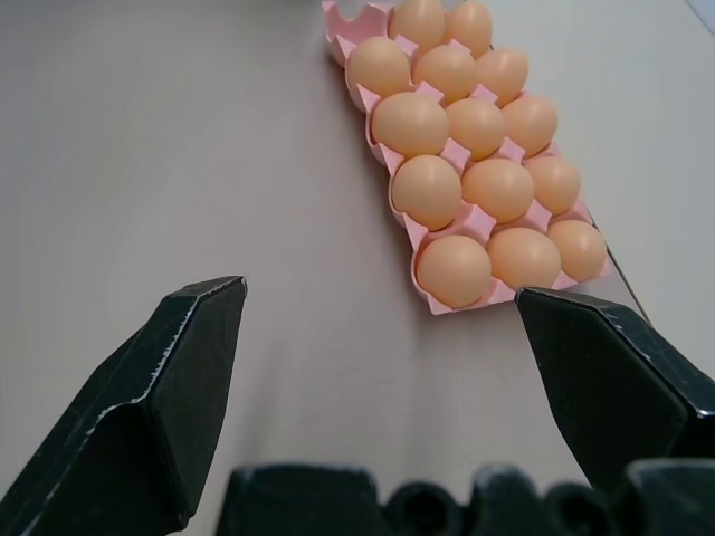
further back: pixel <400, 204> or pixel <611, 405>: pixel <400, 204>
pixel <563, 242> depth (from camera): 260 mm
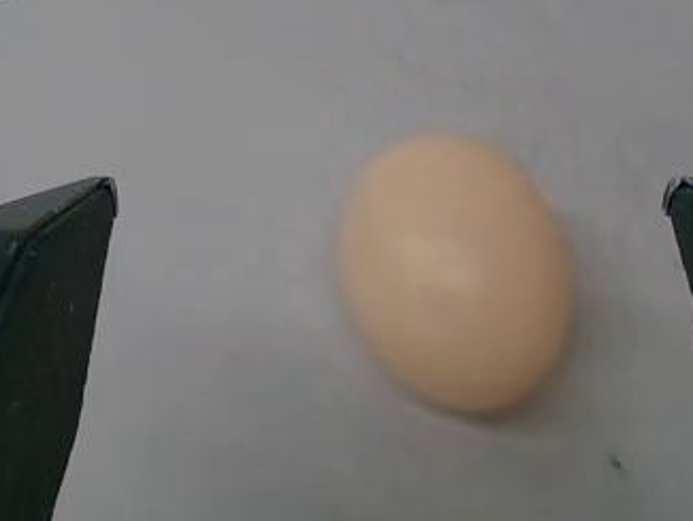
further back: pixel <199, 33> or pixel <416, 257>: pixel <199, 33>
pixel <683, 144> depth (from camera): 171 mm
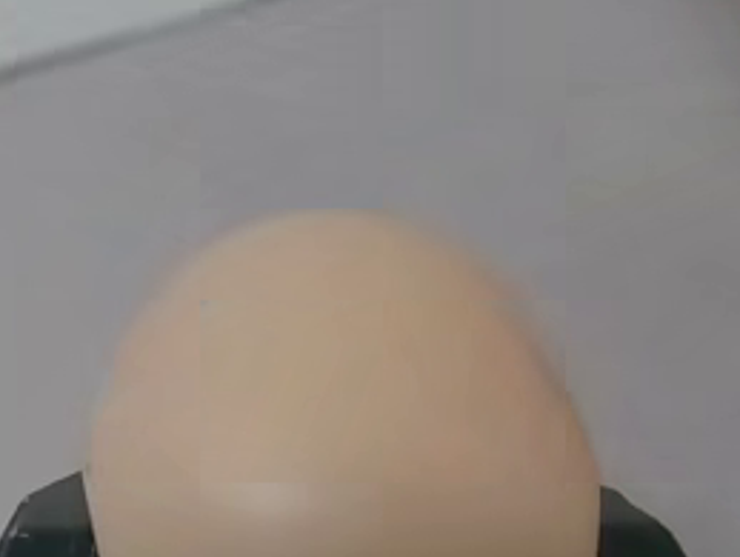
pixel <367, 467> depth (from camera): 66 mm
